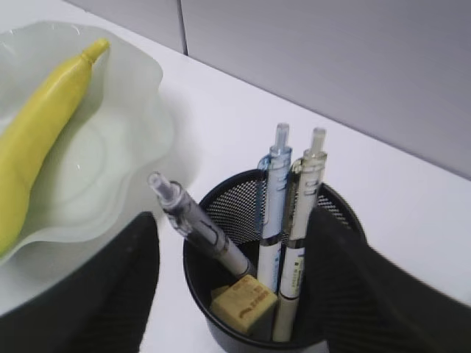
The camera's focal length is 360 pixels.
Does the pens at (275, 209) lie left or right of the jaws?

Right

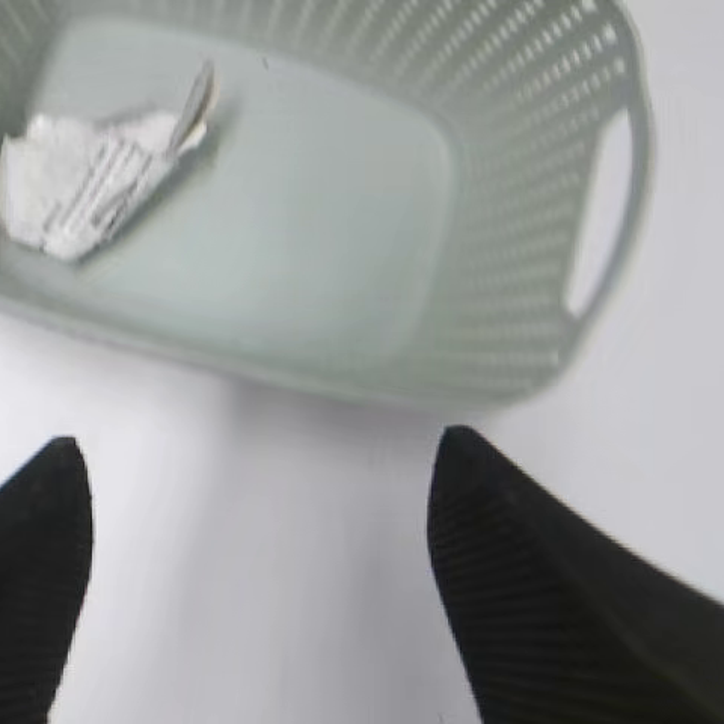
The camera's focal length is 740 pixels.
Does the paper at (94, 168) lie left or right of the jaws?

Left

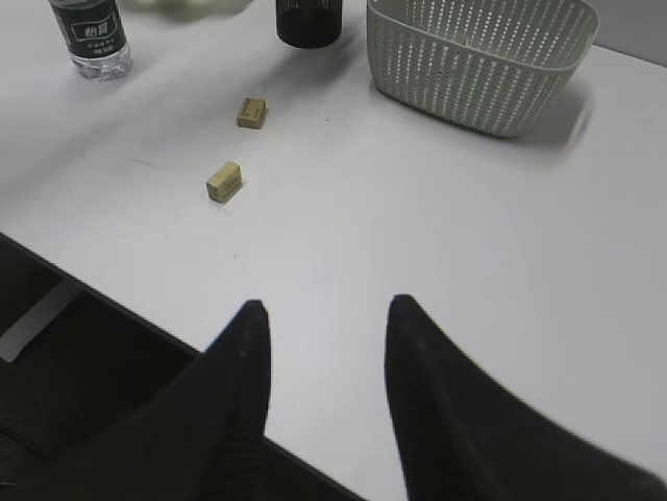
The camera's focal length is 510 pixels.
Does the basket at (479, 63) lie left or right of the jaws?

Right

